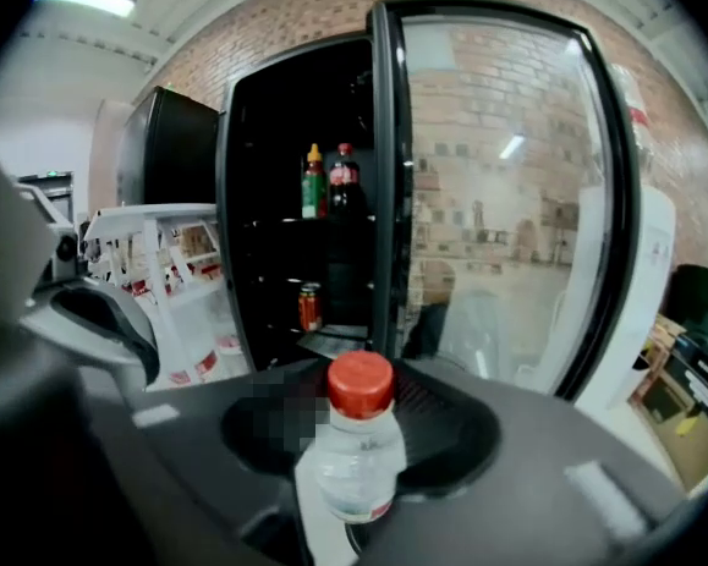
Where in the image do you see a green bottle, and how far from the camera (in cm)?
(314, 186), 36.8 cm

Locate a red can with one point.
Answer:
(309, 308)

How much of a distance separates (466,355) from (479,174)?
0.59m

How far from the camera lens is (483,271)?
1.973ft

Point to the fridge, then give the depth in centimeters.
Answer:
(237, 237), 37.4 centimeters

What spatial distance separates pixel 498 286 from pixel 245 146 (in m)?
0.92

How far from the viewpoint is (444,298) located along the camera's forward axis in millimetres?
669

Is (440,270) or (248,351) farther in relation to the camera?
(440,270)

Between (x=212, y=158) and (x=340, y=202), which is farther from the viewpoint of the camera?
(x=212, y=158)

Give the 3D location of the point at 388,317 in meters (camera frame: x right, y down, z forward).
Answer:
(0.045, 0.045, 0.238)

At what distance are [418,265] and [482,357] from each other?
1.218ft

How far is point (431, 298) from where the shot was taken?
0.68m

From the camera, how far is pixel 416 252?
0.64m

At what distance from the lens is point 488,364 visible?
439mm

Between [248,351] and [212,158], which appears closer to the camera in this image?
[248,351]

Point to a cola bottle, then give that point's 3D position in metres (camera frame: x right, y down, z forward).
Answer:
(342, 179), at (-0.023, -0.205, 0.334)

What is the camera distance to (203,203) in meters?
0.62

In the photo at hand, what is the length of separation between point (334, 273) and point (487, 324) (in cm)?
53.6

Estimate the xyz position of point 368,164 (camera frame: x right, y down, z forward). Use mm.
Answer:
(45, -373, 516)

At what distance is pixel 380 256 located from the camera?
21.5cm

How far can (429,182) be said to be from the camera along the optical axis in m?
0.56
